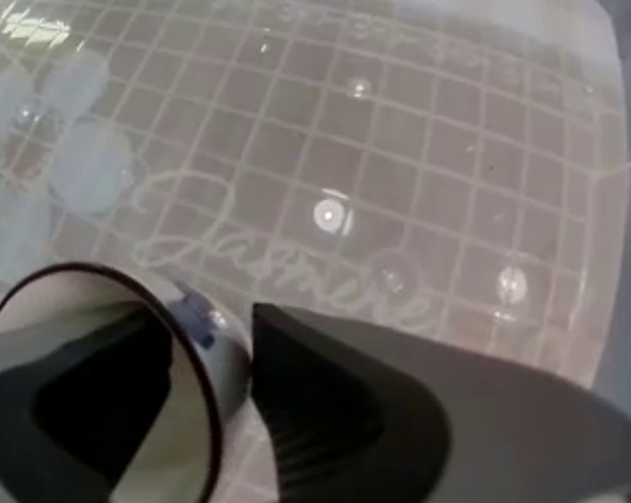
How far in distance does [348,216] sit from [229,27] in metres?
0.144

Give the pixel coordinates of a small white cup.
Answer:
(159, 436)

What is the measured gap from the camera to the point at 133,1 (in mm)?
173

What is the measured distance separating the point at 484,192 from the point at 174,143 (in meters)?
0.179

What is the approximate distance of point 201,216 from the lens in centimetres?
17.3

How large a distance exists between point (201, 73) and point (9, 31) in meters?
0.207

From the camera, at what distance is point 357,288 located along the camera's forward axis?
0.179 m

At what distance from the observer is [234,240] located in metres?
0.174

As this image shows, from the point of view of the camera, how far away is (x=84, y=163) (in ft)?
0.548

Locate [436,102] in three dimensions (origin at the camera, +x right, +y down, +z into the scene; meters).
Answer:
(0.075, -0.082, 0.186)

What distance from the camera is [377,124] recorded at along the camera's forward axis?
0.599 ft

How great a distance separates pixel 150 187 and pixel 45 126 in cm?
10.0

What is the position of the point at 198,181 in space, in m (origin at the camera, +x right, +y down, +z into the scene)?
(-0.063, -0.037, 0.173)

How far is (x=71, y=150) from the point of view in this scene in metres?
0.166

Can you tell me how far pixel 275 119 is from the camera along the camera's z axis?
17.8 cm
